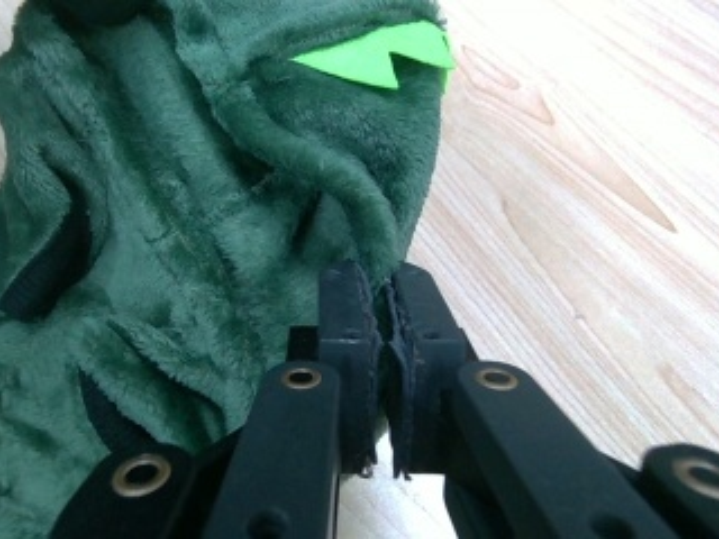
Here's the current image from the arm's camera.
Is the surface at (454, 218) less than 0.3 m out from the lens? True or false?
true
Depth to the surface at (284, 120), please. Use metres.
0.099 m
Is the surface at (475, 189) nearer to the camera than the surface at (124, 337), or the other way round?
the surface at (124, 337)
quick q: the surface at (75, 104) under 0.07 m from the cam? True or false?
false
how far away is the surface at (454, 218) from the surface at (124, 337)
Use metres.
0.143 m
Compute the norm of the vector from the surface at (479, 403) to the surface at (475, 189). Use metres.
0.167 m
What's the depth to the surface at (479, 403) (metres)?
0.066 m
